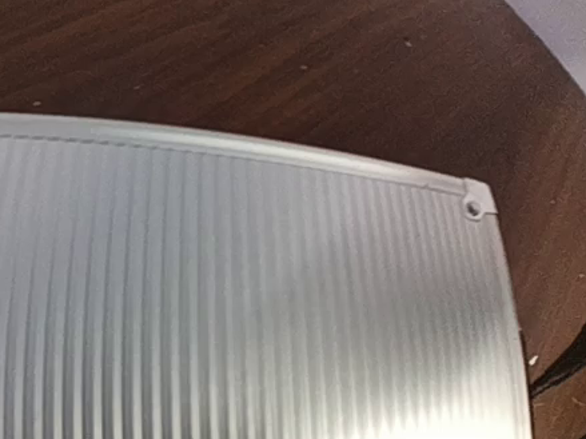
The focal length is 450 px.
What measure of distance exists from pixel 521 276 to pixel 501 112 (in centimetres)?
13.9

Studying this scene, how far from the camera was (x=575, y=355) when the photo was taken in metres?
0.149

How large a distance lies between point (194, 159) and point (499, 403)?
129 millimetres

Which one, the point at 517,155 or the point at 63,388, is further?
the point at 517,155

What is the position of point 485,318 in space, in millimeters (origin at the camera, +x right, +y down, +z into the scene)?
(69, 34, 149)

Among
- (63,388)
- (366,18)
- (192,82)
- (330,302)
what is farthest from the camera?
(366,18)

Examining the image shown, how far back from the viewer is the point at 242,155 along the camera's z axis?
13.6 centimetres

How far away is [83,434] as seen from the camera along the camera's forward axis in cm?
8.7

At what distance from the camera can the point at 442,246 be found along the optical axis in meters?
0.153

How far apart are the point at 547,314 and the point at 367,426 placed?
0.678ft

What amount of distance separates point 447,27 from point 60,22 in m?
0.301

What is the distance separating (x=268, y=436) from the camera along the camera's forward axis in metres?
0.104

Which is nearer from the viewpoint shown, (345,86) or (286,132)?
(286,132)

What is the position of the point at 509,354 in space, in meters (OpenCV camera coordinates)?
(0.080, 0.047, 0.147)

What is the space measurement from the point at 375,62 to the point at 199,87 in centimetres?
12.7

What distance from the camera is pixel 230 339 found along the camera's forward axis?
0.110m

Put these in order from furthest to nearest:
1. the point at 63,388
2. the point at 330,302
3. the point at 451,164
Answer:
1. the point at 451,164
2. the point at 330,302
3. the point at 63,388

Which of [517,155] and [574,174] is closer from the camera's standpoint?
[517,155]

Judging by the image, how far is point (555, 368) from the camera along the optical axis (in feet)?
0.505

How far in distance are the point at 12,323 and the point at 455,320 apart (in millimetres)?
133

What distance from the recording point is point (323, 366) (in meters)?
0.118

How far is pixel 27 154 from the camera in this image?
10.7 cm

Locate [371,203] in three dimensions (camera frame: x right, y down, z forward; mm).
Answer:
(26, -5, 147)
